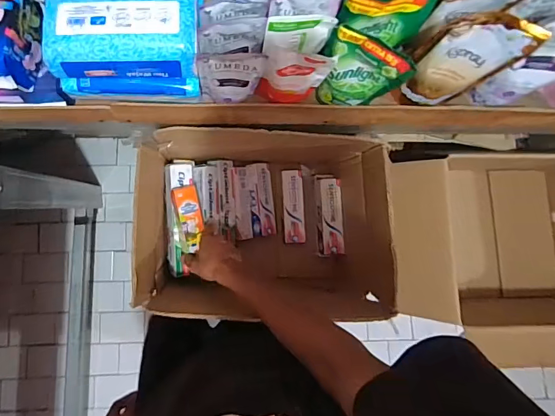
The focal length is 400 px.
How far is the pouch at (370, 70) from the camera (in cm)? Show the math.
Edges: (328, 73), (413, 73)
Physical size ≈ 11.4 cm
Size in the image = 413 − 328 = 85 px
Depth = focal length × physical size / size in the image = 400 × 11.4 / 85 = 53.6 cm
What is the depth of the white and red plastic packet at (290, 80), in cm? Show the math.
Edges: (263, 71), (330, 71)
Physical size ≈ 9.2 cm
Size in the image = 330 − 263 = 67 px
Depth = focal length × physical size / size in the image = 400 × 9.2 / 67 = 54.9 cm
